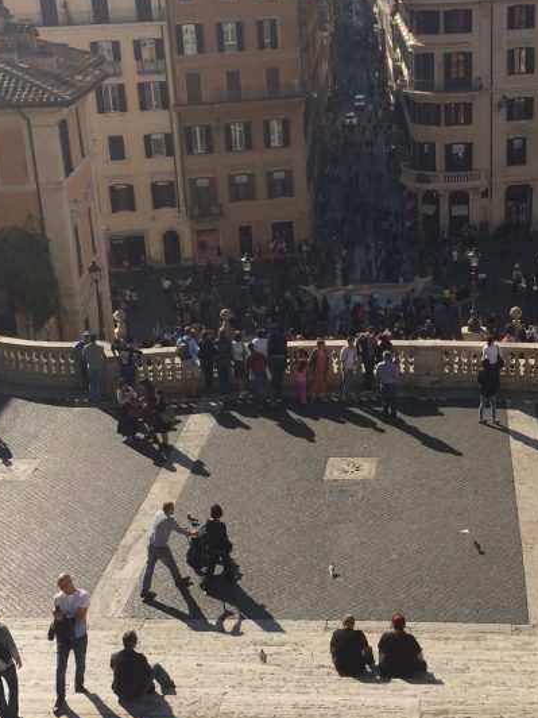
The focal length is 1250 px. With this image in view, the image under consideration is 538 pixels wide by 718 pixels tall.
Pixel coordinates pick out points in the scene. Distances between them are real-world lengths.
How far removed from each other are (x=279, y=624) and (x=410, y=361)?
9672 millimetres

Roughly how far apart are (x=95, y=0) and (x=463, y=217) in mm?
22498

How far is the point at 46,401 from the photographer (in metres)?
27.3

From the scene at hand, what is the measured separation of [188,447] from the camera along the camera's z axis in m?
24.3

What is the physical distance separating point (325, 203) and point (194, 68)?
55.0 ft

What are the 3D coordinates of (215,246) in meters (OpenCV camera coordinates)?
(-2.89, -6.07, 67.89)

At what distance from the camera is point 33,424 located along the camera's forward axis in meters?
26.0

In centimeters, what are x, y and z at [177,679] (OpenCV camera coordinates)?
(-120, 419, 1632)

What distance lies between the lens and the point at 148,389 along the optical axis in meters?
24.8

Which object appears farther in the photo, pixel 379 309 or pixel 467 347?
pixel 379 309

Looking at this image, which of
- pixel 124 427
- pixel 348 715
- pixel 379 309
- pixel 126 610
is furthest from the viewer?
pixel 379 309

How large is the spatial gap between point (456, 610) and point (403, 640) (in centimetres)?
265

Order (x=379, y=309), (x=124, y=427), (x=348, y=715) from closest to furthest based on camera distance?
1. (x=348, y=715)
2. (x=124, y=427)
3. (x=379, y=309)

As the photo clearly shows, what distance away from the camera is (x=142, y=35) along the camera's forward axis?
6496 centimetres

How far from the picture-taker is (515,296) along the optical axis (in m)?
56.5

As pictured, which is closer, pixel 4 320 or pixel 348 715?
pixel 348 715

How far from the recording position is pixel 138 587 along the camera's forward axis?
63.3ft

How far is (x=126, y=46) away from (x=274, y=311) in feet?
76.2

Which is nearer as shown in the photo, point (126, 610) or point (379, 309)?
point (126, 610)

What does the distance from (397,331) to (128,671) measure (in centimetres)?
2305

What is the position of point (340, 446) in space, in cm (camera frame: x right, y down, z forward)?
(137, 167, 2389)

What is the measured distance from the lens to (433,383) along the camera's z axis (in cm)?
2645

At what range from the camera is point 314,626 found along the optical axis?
17.9m
